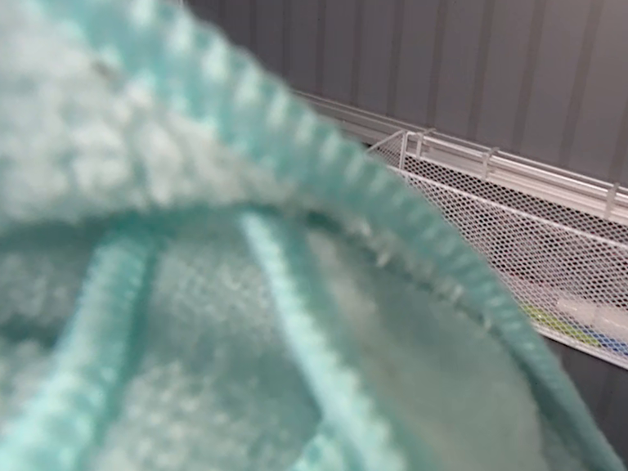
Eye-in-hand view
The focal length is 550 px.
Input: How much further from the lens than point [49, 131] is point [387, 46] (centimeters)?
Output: 60.9
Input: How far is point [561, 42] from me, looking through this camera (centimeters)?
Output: 52.7
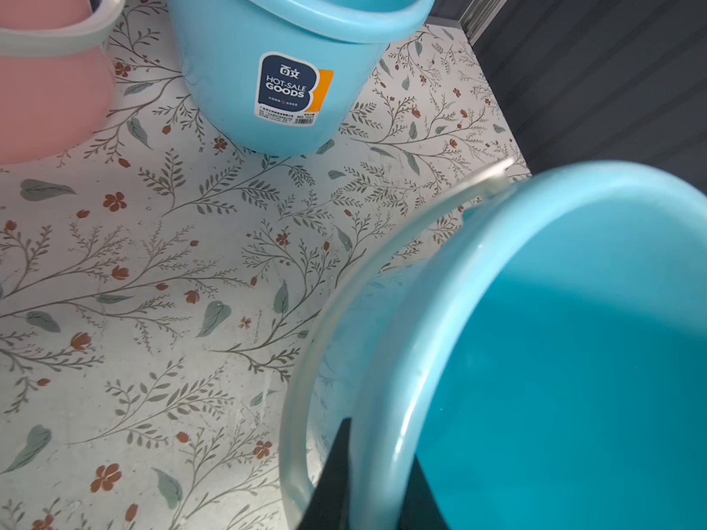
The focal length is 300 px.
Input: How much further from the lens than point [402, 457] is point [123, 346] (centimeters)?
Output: 17.8
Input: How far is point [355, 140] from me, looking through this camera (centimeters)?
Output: 38.9
